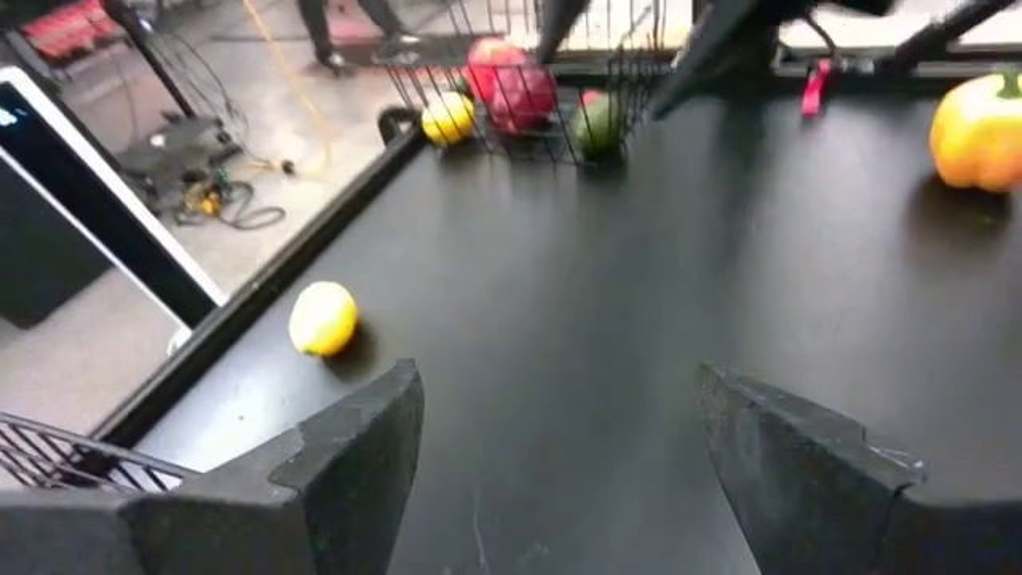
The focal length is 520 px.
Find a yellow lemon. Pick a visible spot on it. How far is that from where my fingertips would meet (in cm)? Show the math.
Where the fingertips would meet: at (563, 382), depth ≈ 11.0 cm
Yellow lemon: at (324, 312), depth ≈ 42.2 cm
Ahead = object depth − fingertip depth = 42.2 − 11.0 = 31.2 cm
Right of the fingertips ≈ -16.6 cm
Down from the fingertips ≈ -0.3 cm
Total distance = √(ahead² + right² + down²) = √(31.2² + (-16.6)² + (-0.3)²) = 35.3 cm
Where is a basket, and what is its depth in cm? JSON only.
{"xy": [534, 125], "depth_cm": 61.5}
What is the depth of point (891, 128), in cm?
48.6
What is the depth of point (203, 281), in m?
1.644
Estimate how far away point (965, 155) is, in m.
0.388
